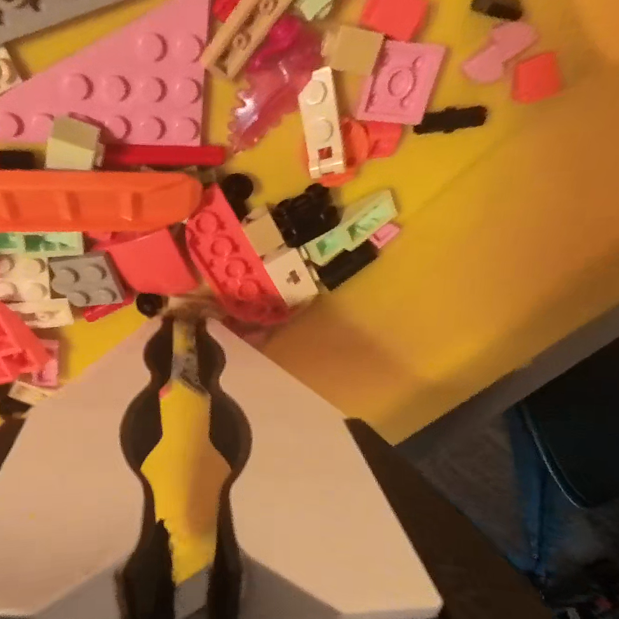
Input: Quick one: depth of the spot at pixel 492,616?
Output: roughly 6.6 cm
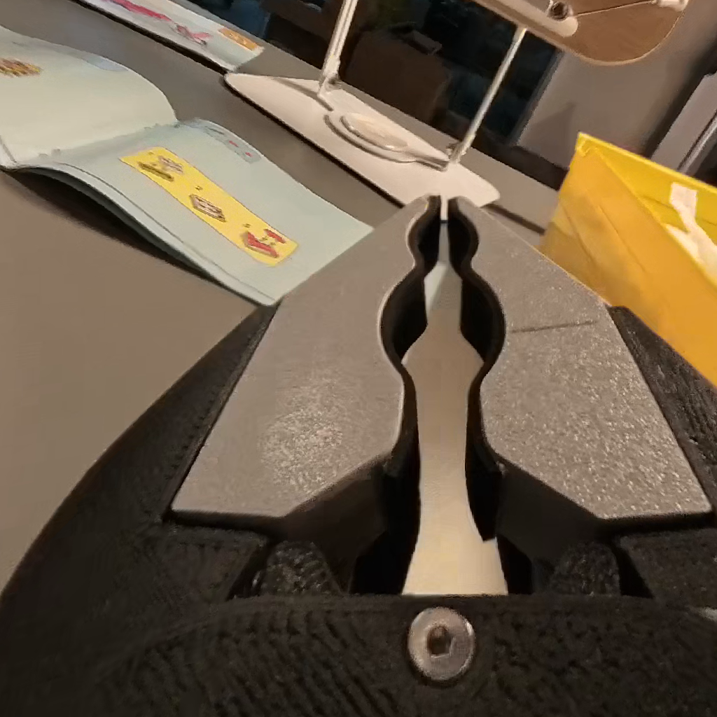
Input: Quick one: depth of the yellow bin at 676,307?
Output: roughly 23.2 cm
